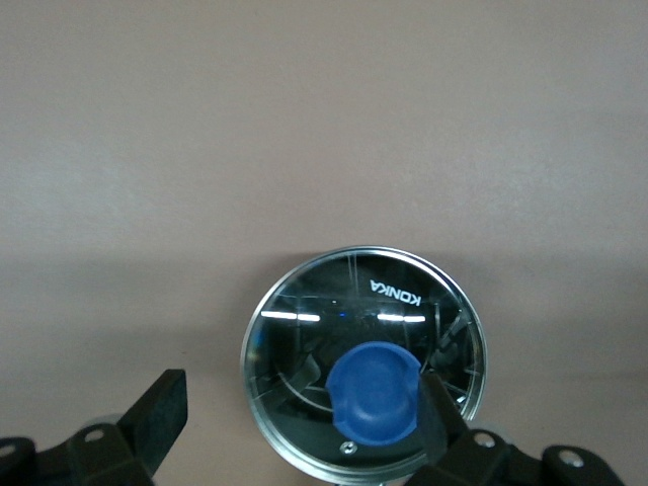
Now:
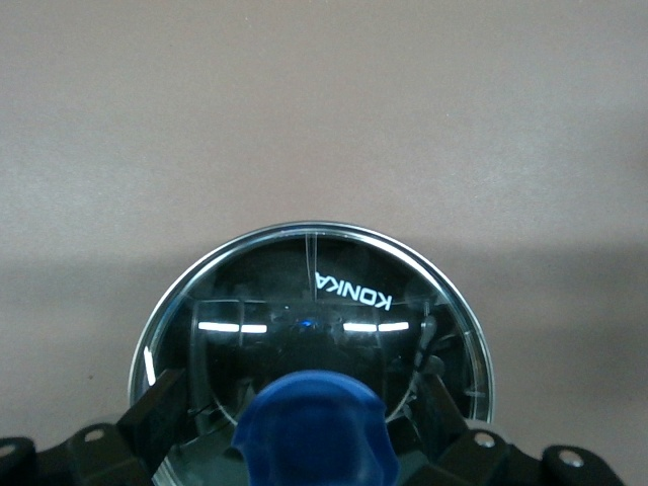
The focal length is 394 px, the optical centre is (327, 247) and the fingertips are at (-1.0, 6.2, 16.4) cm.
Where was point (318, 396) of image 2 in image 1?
[380, 357]
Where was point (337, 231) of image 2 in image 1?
[384, 252]
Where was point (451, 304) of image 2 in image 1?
[460, 303]
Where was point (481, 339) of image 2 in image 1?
[480, 330]
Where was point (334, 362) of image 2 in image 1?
[384, 338]
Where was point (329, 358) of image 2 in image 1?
[376, 338]
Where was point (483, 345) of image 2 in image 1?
[481, 335]
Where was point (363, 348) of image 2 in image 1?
[400, 332]
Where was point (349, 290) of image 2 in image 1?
[393, 292]
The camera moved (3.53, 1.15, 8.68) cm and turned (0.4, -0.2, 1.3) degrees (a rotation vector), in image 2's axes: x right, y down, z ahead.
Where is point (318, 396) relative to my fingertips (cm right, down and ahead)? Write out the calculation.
In image 1: (380, 357)
Lens distortion: small
With the camera's turn undone = (380, 357) rotated by (-0.4, 0.2, -1.3) degrees = (384, 359)
Shift in x = 384 - 318 = 66 px
Pixels from centre = 384 - 327 = 57 px
Depth = (focal length * move right - pixels from centre * move ahead) / shift = (394 * 3.53 - 57 * 8.68) / 66 = (1390.82 - 494.76) / 66 = 896.06 / 66 = 13.6 cm
Right of the camera = (x - centre x) * depth / focal length = (318 - 327) * 13.6 / 394 = -0.3 cm
Down from the camera = (y - centre y) * depth / focal length = (396 - 247) * 13.6 / 394 = 5.1 cm
From the fingertips = (right, down, depth) - fingertips = (-0.3, 5.1, 13.6) - (-1.0, 6.2, 16.4) = (0.7, -1.1, -2.8) cm
Between the fingers? maybe
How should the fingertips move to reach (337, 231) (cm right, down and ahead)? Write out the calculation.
In image 1: (384, 252)
Lens distortion: small
With the camera's turn undone = (384, 252) rotated by (-0.4, 0.2, -1.3) degrees = (386, 253)
Shift in x = 386 - 337 = 49 px
Pixels from centre = 386 - 327 = 59 px
Depth = (focal length * move right - pixels from centre * move ahead) / shift = (394 * 3.53 - 59 * 8.68) / 49 = (1390.82 - 512.12) / 49 = 878.7 / 49 = 17.9 cm
Right of the camera = (x - centre x) * depth / focal length = (337 - 327) * 17.9 / 394 = 0.5 cm
Down from the camera = (y - centre y) * depth / focal length = (231 - 247) * 17.9 / 394 = -0.7 cm
From the fingertips = (right, down, depth) - fingertips = (0.5, -0.7, 17.9) - (-1.0, 6.2, 16.4) = (1.5, -6.9, 1.5) cm
Between the fingers? no
